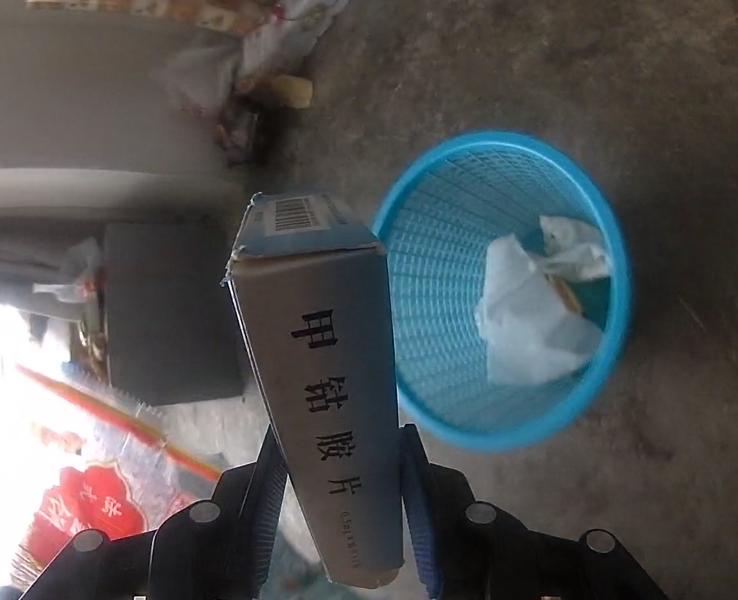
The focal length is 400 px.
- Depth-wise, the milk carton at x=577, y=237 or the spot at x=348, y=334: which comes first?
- I don't see the milk carton anywhere in the frame.
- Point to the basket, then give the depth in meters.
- x=440, y=303, 0.440 m
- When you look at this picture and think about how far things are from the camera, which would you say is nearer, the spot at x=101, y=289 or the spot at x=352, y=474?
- It looks like the spot at x=352, y=474 is nearer.
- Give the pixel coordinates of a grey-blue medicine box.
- x=329, y=368
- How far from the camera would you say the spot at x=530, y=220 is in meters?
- It's 0.426 m away.
